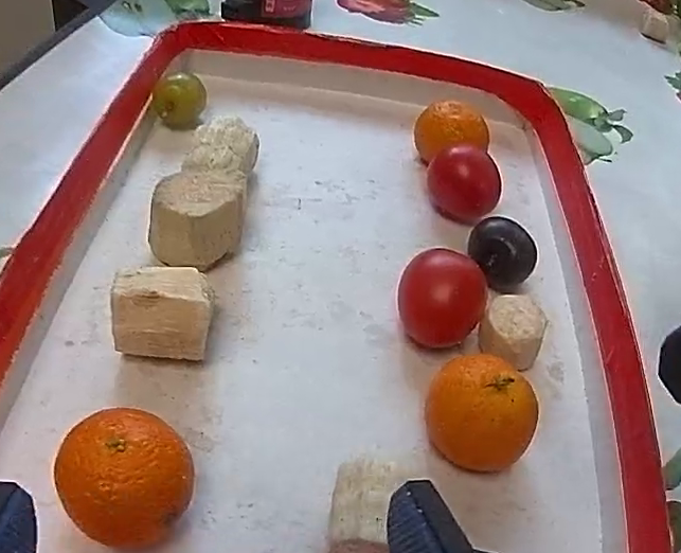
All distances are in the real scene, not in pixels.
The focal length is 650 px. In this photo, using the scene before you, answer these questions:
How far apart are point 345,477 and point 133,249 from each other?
12.7 centimetres

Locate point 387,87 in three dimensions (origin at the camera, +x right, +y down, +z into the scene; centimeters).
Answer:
(2.8, -10.2, 34.6)

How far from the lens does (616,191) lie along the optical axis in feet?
1.081

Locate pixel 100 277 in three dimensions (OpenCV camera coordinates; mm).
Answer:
(-88, 0, 229)

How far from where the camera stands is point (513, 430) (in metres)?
0.181

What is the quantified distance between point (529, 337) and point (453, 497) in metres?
0.062

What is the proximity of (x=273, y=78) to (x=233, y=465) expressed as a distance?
0.749 feet

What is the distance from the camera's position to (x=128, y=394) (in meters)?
0.195

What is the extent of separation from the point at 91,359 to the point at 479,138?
19.5 centimetres

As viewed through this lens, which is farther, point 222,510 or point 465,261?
point 465,261

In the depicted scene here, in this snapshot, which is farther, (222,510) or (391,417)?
(391,417)

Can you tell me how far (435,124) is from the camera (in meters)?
0.291

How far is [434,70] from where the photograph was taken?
340 millimetres

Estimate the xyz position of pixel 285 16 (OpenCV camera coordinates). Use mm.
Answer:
(-30, -166, 394)

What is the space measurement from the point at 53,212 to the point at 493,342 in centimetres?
15.9

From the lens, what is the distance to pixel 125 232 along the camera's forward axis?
0.812 ft

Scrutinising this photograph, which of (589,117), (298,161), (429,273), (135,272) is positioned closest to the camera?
(135,272)

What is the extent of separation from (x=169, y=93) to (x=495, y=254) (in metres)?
0.163

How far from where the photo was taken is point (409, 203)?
0.936 feet

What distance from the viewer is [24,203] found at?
24.7 cm

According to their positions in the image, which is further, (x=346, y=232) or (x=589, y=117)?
(x=589, y=117)

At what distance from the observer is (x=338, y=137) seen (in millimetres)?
314

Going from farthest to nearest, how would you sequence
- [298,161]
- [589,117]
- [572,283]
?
[589,117], [298,161], [572,283]
